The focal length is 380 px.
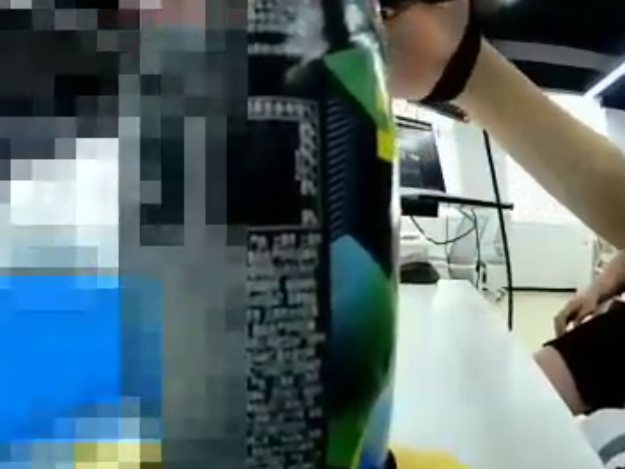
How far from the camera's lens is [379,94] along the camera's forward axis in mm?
67

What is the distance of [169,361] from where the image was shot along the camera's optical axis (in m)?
0.058

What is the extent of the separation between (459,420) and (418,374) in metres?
0.072

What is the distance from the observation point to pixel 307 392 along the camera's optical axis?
60 millimetres

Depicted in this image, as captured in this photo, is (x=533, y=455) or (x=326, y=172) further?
(x=533, y=455)

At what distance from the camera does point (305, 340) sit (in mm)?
60

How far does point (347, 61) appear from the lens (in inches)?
2.42

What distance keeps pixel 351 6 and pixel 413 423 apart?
19.5 centimetres

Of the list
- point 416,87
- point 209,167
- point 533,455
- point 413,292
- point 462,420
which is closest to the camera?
point 209,167

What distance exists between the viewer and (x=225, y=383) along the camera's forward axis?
0.192ft

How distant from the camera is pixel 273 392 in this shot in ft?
0.193

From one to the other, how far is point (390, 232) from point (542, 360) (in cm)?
67.1

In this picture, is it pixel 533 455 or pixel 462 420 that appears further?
pixel 462 420

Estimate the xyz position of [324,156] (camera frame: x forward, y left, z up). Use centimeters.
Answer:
(5.9, -0.2, 1.2)

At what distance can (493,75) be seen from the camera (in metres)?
0.243

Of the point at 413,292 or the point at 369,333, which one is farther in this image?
the point at 413,292

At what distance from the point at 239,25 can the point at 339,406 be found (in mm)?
69

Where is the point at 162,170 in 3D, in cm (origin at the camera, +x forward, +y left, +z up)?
(5.7, 2.4, 1.1)

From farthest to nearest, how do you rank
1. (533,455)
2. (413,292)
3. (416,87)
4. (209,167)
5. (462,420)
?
(413,292) → (416,87) → (462,420) → (533,455) → (209,167)

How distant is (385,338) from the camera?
69 millimetres

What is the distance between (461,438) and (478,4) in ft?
12.122

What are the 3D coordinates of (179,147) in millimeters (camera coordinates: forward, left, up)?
(56, 21, 14)

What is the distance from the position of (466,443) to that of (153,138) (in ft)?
0.621
